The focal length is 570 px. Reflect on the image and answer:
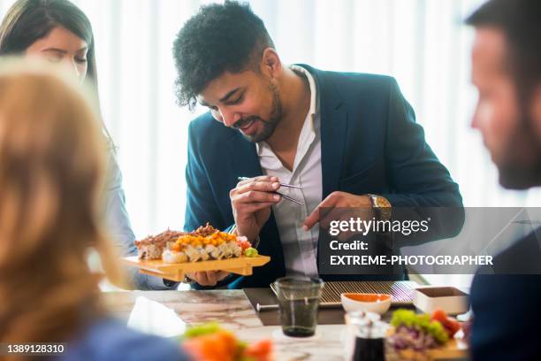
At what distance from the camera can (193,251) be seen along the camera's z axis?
58.6 inches

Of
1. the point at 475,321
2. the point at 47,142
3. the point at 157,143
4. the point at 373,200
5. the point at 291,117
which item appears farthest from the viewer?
the point at 157,143

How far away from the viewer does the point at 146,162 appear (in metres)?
2.81

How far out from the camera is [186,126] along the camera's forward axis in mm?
2826

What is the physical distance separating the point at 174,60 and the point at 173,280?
78cm

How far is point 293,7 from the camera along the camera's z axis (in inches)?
115

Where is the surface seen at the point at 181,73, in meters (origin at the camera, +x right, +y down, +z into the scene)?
(-0.29, -0.35, 1.88)

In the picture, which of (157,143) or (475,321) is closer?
(475,321)

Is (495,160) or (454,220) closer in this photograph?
(495,160)

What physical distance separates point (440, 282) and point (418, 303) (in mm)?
1953

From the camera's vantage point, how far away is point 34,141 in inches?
22.6

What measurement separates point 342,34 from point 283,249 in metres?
1.47

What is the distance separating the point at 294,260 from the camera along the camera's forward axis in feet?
6.44

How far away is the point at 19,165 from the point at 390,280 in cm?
162

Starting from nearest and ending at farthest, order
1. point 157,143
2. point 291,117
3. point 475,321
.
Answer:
point 475,321, point 291,117, point 157,143

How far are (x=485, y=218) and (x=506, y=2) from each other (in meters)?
2.56

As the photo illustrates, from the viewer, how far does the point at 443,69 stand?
10.3ft

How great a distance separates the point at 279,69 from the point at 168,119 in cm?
96

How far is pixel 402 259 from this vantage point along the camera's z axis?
85.4 inches

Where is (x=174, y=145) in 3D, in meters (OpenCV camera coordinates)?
(-0.47, -0.17, 2.83)

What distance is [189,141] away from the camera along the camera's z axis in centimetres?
215

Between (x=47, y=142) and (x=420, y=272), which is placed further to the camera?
(x=420, y=272)

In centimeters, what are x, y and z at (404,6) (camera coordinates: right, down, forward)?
(72, -94, 309)
